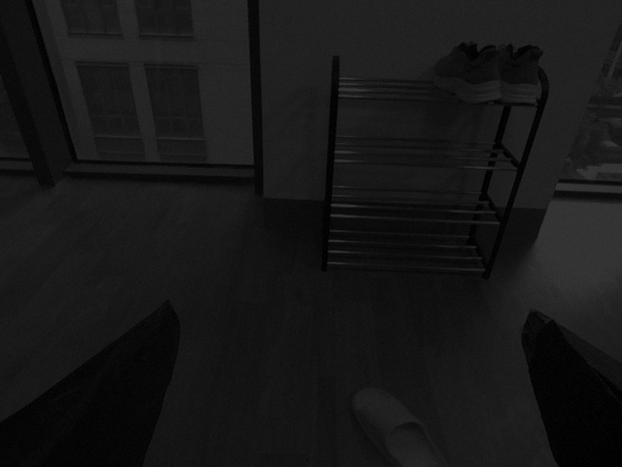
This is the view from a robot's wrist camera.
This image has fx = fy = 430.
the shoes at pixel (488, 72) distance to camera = 85 centimeters.
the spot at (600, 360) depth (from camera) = 8 centimeters.
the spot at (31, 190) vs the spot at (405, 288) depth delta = 43 centimeters.
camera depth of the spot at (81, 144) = 185 centimeters.
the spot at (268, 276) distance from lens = 115 centimeters.
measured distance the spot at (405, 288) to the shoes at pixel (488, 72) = 55 centimeters.
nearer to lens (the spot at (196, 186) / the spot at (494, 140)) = The spot at (494, 140).
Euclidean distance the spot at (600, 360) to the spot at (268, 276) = 108 centimeters.
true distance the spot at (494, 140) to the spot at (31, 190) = 159 centimeters.
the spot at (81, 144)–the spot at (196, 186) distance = 67 centimeters.
